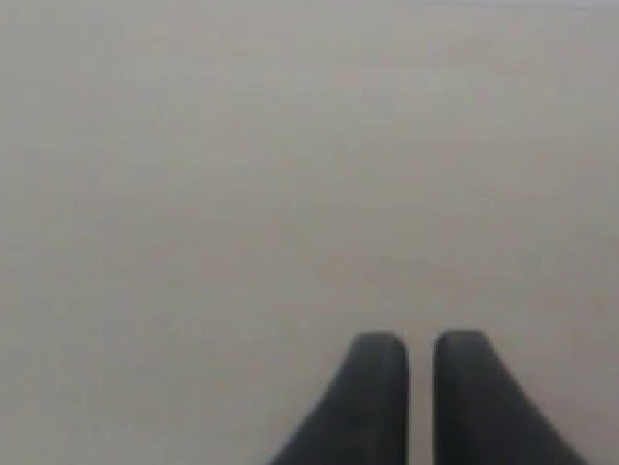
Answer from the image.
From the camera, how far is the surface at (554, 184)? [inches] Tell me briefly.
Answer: From where the picture was taken, the surface at (554, 184) is about 19.4 in away.
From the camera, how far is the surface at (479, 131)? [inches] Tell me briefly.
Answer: From where the picture was taken, the surface at (479, 131) is about 21.2 in away.
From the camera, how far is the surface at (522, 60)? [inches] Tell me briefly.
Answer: From where the picture was taken, the surface at (522, 60) is about 23.9 in away.
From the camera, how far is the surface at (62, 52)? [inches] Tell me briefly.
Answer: From where the picture was taken, the surface at (62, 52) is about 25.3 in away.
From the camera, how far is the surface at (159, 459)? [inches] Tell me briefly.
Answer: From where the picture was taken, the surface at (159, 459) is about 14.3 in away.
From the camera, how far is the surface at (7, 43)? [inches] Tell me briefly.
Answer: From where the picture was taken, the surface at (7, 43) is about 25.8 in away.
